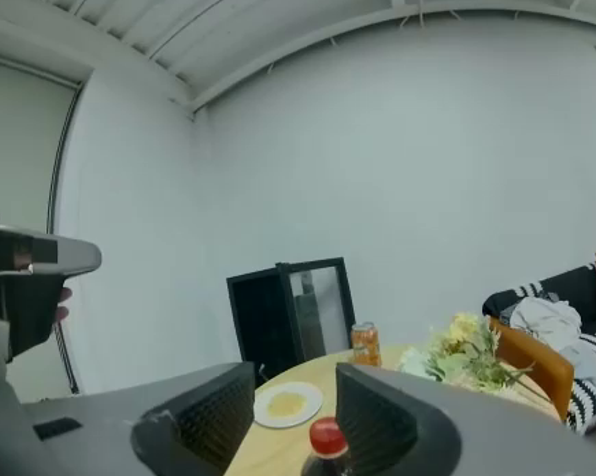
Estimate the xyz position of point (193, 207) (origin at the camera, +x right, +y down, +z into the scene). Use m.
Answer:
(-0.803, -0.253, 1.506)

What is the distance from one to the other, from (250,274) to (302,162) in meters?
0.82

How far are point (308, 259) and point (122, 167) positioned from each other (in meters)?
1.29

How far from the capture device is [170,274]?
1.16 meters

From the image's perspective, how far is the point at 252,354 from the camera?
1026mm

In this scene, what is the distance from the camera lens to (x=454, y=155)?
103.3 centimetres

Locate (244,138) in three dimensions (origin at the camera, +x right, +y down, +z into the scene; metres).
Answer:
(-0.416, -0.797, 1.562)

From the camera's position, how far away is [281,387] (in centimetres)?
40.3

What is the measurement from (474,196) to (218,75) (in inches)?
82.89

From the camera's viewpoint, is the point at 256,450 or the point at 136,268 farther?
the point at 136,268

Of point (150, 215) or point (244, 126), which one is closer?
point (150, 215)

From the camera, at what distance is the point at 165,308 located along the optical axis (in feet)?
3.43

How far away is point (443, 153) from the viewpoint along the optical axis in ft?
3.47

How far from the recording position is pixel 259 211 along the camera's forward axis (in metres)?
1.45

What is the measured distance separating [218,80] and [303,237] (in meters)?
1.58

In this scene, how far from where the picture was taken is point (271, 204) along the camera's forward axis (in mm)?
1414

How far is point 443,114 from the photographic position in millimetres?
1067

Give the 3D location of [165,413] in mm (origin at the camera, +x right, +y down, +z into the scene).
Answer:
(-41, 54, 43)

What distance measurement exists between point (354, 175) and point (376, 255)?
19.47 inches

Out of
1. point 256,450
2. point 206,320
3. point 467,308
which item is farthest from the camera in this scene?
point 206,320

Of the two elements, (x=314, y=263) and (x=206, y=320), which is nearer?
(x=314, y=263)

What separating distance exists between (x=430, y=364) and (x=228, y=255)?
145.0cm

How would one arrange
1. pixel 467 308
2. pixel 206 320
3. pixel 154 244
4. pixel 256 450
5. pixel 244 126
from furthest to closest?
1. pixel 244 126
2. pixel 206 320
3. pixel 154 244
4. pixel 467 308
5. pixel 256 450
